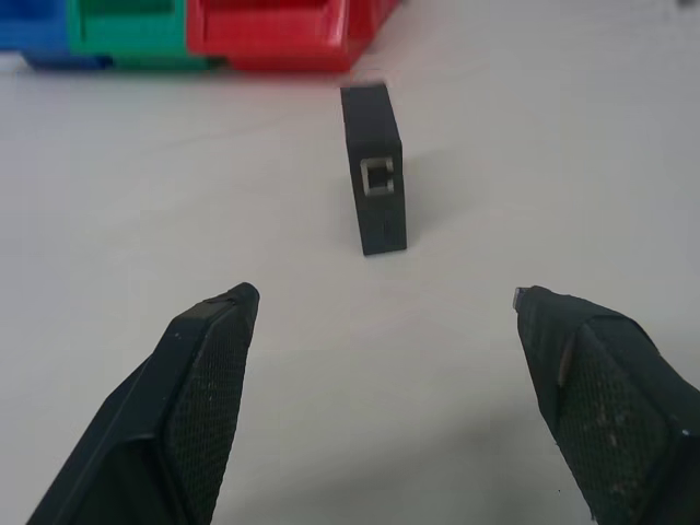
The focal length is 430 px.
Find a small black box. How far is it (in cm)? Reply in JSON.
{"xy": [375, 152], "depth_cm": 15.9}
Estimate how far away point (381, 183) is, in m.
0.17
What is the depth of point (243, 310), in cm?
9.3
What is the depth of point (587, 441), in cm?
7.1
